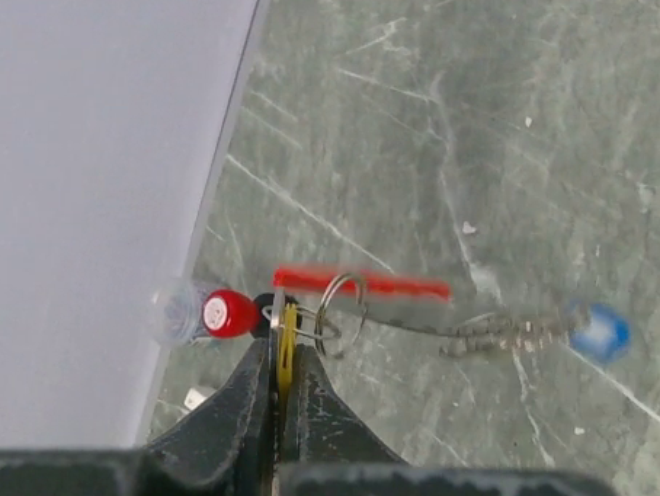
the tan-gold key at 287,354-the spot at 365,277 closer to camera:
tan-gold key at 287,354
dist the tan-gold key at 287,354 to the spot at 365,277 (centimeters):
29.4
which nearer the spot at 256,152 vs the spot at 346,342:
spot at 346,342
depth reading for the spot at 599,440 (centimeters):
31.4
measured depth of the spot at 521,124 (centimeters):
37.4
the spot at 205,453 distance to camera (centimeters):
7.5
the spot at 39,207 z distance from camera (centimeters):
44.7
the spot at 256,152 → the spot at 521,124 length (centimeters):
23.3
